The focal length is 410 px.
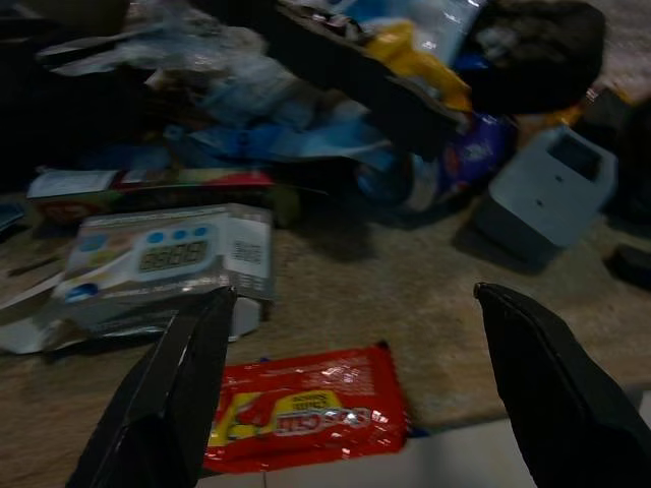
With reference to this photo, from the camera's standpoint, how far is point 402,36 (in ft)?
0.712

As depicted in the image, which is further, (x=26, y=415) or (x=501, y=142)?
(x=501, y=142)

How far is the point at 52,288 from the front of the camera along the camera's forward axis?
19.6 centimetres

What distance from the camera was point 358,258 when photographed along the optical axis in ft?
0.733

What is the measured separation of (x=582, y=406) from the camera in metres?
0.066

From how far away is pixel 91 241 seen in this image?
20.9 cm

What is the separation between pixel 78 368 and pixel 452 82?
0.214 metres

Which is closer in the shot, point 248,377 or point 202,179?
point 248,377

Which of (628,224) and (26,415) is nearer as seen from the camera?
(26,415)

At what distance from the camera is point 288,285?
206 mm

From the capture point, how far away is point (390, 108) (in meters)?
0.189

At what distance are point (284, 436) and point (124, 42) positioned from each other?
0.251 metres

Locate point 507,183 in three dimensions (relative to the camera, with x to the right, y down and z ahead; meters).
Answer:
(0.092, -0.027, 0.214)

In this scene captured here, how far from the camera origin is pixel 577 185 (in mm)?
214

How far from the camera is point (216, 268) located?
18.6 cm

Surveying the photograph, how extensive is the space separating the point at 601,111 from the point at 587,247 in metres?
0.090

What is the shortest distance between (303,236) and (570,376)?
0.175 m

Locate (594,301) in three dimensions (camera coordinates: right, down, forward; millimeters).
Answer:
(129, 31, 203)

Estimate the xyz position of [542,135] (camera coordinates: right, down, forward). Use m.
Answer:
(0.117, -0.055, 0.227)

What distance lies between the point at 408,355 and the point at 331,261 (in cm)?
6.5

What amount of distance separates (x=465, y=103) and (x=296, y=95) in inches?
3.60
